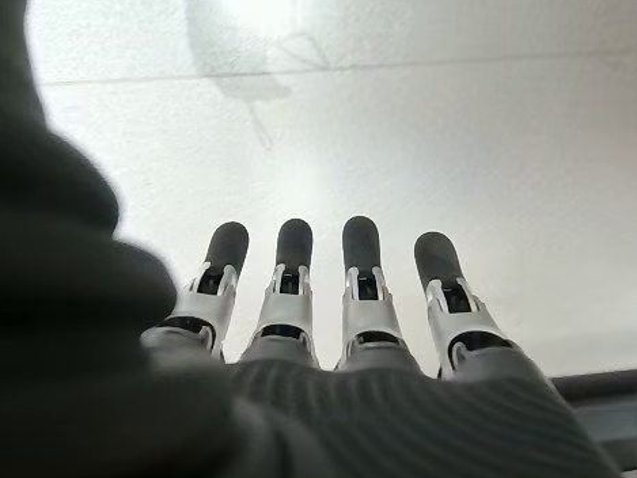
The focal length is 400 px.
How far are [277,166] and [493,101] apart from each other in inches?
13.63

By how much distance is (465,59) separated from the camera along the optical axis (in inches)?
23.17

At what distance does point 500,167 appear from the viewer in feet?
2.33

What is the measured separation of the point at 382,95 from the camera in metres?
0.60

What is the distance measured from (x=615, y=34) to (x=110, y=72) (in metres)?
0.71

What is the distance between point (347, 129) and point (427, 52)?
0.15m

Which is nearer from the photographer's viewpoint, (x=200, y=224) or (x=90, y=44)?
(x=90, y=44)

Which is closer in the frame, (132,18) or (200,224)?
(132,18)

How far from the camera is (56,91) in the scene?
0.53 m

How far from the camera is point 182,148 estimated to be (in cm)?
60.0

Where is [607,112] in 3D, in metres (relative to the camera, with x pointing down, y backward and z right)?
(-0.205, -0.678, 0.465)

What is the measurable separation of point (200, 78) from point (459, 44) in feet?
1.20

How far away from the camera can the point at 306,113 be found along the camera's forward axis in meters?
0.60

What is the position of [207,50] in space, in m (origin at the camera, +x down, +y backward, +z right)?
(-0.251, -0.528, -0.149)

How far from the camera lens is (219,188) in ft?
2.13

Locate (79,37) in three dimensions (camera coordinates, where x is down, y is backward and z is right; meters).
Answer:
(-0.258, -0.494, -0.305)

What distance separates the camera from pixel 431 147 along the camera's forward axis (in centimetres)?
66.7

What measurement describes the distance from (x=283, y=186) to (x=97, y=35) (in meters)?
0.33

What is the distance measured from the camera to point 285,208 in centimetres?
69.2

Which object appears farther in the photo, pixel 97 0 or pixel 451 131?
pixel 451 131

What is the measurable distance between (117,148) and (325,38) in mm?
339
